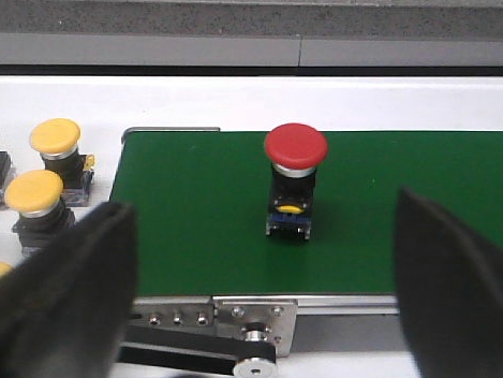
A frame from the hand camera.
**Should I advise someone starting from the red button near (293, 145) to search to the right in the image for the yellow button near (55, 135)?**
No

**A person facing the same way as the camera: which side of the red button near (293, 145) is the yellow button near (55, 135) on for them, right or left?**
Left

